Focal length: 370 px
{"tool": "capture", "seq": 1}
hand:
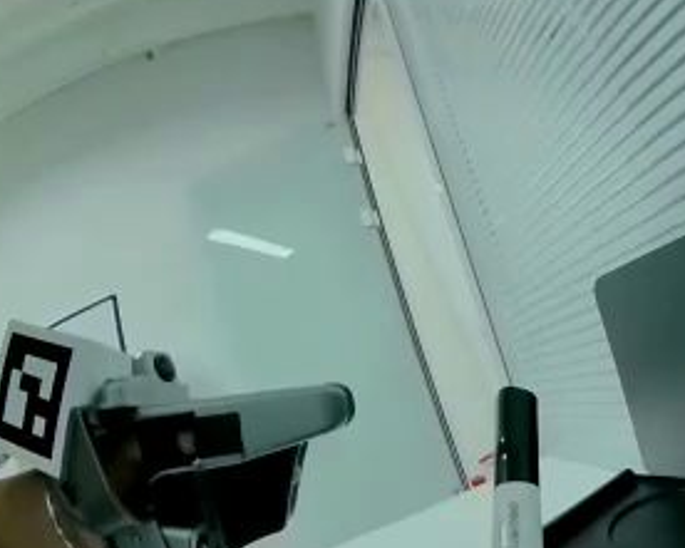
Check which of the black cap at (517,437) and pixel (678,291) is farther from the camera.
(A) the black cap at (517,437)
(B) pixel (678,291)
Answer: (B)
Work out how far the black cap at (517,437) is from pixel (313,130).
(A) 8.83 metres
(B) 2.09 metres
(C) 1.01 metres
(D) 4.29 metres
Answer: (B)
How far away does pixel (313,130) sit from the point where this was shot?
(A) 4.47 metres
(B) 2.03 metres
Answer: (B)
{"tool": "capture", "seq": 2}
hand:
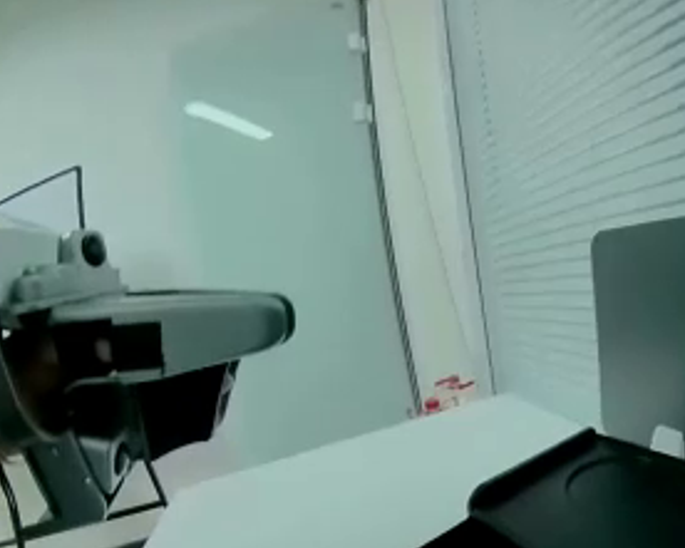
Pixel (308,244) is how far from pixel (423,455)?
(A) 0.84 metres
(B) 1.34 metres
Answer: (B)
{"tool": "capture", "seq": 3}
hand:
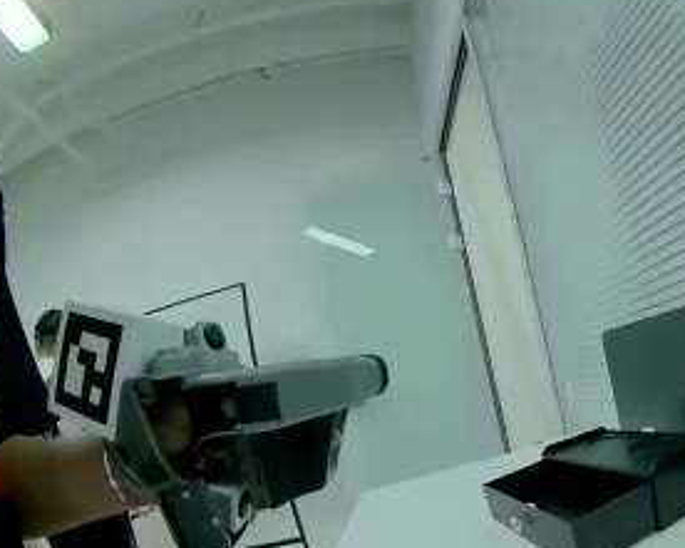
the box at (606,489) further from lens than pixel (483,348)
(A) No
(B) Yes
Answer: (A)
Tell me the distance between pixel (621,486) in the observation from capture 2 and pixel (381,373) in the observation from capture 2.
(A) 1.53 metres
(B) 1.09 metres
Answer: (A)
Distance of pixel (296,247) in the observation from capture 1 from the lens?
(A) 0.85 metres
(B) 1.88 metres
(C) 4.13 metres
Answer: (B)
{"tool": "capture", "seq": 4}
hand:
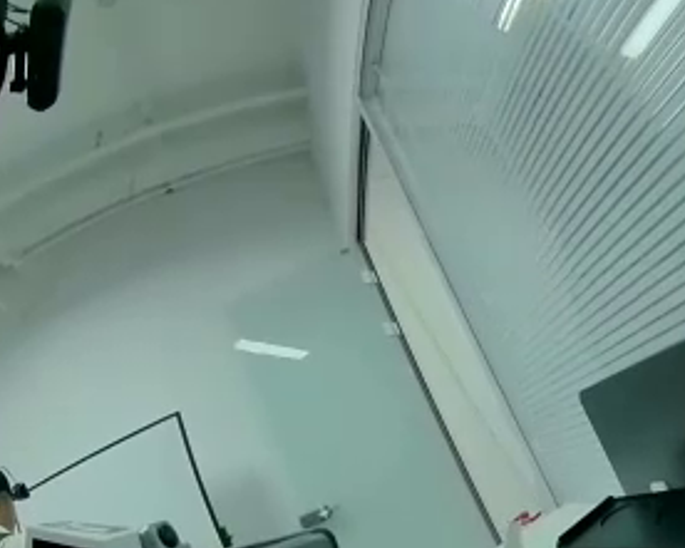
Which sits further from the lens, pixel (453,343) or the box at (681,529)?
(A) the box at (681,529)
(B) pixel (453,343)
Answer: (B)
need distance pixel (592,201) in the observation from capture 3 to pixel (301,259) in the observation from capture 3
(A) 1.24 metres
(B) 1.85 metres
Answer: (B)
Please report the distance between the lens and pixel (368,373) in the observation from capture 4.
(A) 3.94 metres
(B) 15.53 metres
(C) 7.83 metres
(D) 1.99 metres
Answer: (D)
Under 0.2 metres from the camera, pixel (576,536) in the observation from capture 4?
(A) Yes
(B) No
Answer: (B)
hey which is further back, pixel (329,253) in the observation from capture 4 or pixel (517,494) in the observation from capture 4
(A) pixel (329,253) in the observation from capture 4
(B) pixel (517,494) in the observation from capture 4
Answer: (A)
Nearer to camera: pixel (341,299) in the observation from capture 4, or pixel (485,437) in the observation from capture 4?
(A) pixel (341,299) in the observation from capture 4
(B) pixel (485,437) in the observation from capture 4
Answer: (B)
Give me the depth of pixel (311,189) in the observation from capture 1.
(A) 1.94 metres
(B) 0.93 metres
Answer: (A)
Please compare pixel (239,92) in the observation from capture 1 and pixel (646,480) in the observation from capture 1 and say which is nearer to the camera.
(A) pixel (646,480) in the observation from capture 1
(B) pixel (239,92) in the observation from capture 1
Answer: (A)
